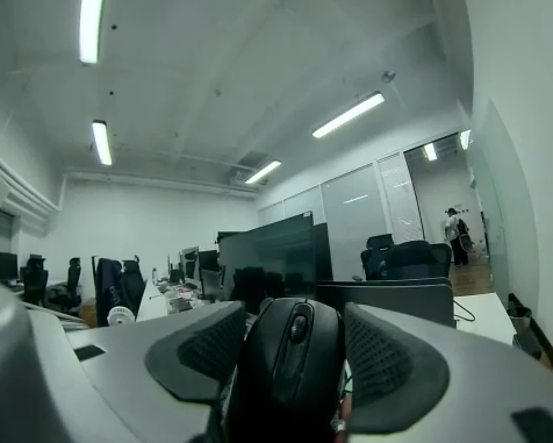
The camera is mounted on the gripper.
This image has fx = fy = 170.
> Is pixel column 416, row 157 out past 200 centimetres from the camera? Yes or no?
yes
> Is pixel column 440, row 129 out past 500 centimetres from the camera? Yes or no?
no
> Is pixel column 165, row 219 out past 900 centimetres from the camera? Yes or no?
no
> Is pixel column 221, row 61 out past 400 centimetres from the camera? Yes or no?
no
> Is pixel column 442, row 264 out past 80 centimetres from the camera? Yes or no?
yes
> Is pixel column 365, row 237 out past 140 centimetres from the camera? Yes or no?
yes
